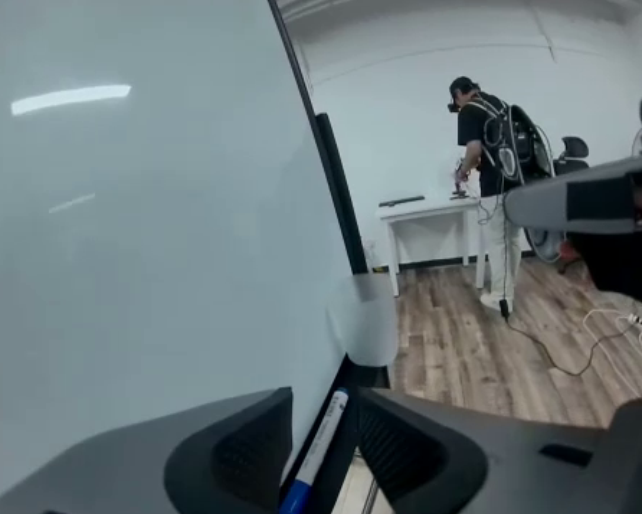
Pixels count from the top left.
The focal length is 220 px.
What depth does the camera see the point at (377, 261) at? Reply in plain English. Around 2.45 m.
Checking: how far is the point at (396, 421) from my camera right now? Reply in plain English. It's about 0.06 m away.
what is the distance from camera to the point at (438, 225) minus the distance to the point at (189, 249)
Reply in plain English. Around 2.00 m, I think.
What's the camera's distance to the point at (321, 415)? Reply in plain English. Estimated at 0.20 m.
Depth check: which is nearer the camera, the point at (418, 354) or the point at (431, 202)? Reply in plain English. The point at (418, 354) sits closer.
